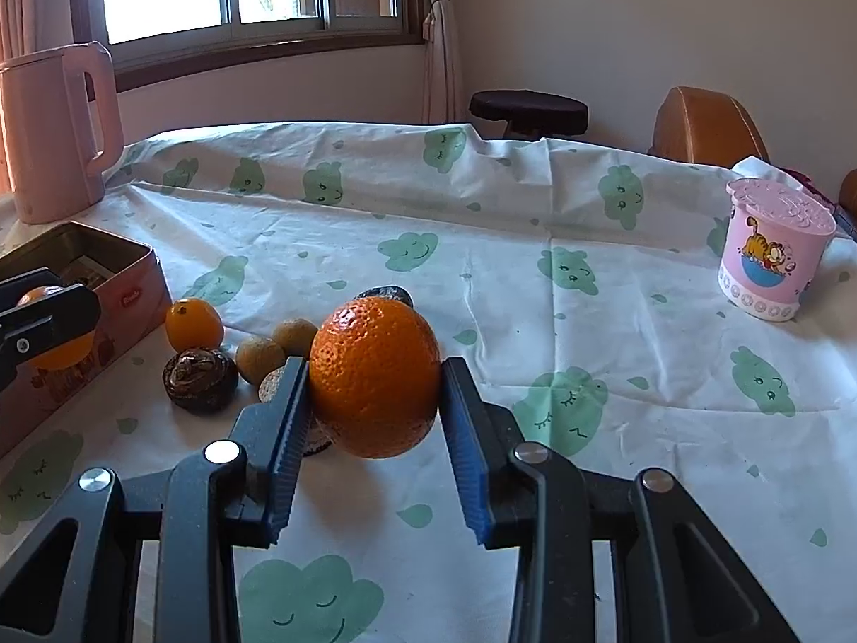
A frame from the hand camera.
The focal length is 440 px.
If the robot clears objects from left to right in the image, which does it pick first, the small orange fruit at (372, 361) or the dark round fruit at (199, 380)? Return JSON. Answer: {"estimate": "the dark round fruit"}
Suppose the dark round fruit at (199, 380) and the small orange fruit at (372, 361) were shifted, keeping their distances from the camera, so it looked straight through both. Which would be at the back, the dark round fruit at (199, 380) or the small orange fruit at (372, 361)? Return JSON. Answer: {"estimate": "the dark round fruit"}
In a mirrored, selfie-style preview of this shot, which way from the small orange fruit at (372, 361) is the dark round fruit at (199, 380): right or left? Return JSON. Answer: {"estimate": "right"}
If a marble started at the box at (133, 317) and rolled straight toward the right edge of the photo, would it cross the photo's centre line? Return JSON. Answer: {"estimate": "yes"}
